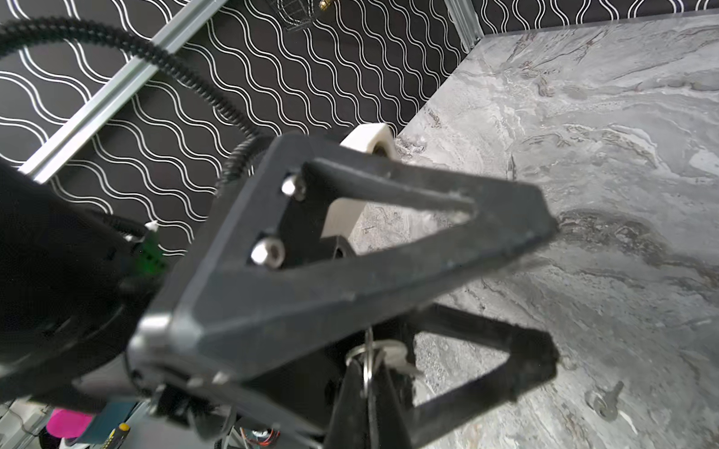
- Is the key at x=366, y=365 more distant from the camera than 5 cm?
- Yes.
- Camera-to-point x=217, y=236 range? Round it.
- 8 cm.
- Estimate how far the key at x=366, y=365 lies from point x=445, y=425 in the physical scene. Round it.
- 5 cm.
